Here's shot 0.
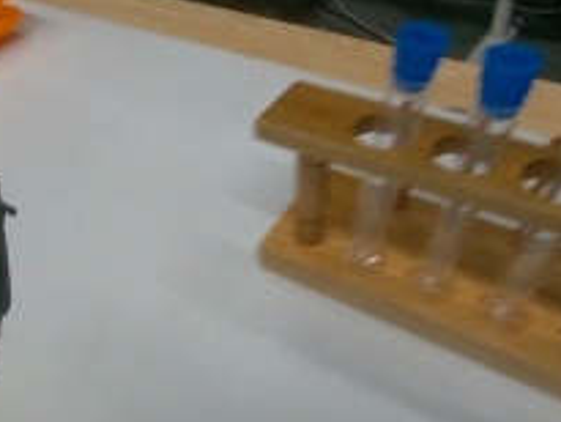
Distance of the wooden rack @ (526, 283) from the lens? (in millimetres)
237 mm
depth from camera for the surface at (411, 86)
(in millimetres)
199 mm
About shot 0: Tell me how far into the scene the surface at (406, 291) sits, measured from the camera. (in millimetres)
256 mm
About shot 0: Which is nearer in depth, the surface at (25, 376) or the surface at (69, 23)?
the surface at (25, 376)
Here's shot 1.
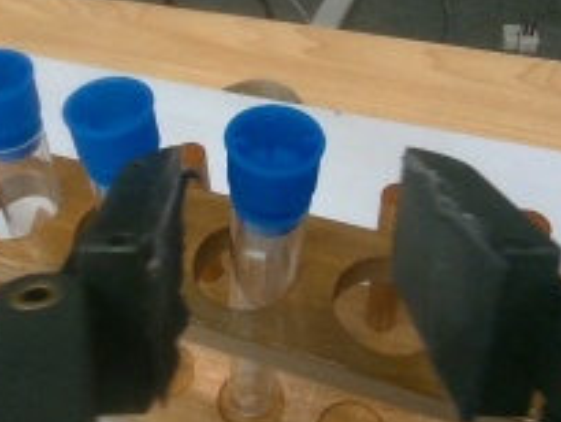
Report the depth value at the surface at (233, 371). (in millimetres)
184 mm
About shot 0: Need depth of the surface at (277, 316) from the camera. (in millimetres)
266 mm
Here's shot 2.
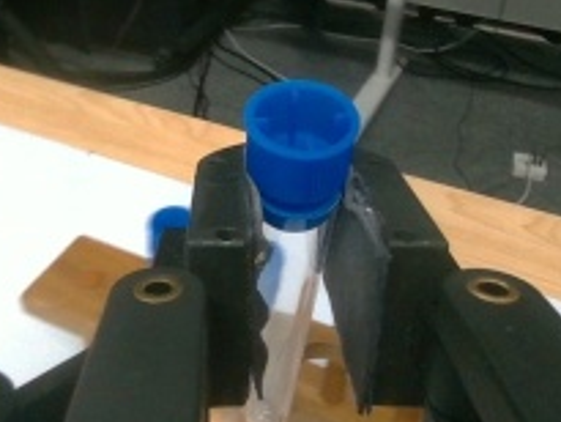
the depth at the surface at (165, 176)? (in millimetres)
387 mm
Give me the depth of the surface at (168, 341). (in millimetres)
62 mm
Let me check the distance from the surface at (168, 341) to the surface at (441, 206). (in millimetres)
368 mm
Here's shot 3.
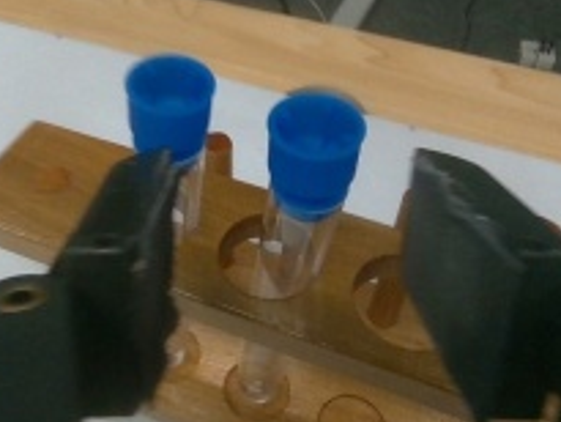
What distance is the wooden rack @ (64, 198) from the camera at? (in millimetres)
138 mm
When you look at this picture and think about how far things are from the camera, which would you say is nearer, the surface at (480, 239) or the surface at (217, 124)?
the surface at (480, 239)
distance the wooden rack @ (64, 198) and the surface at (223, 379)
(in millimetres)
80 mm
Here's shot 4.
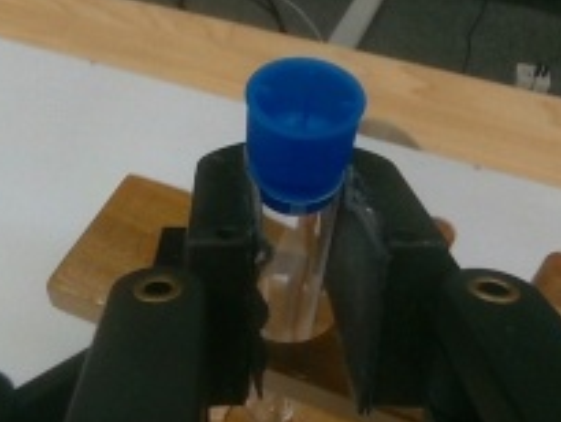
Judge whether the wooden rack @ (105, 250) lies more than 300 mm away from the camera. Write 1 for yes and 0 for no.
0
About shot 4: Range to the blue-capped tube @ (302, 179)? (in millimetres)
77 mm
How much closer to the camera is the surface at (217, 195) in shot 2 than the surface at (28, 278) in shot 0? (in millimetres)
195 mm
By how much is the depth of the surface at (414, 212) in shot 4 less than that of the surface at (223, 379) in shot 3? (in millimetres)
102 mm
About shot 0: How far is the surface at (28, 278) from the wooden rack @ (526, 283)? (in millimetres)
220 mm
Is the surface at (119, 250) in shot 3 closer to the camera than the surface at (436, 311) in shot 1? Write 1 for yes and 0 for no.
1
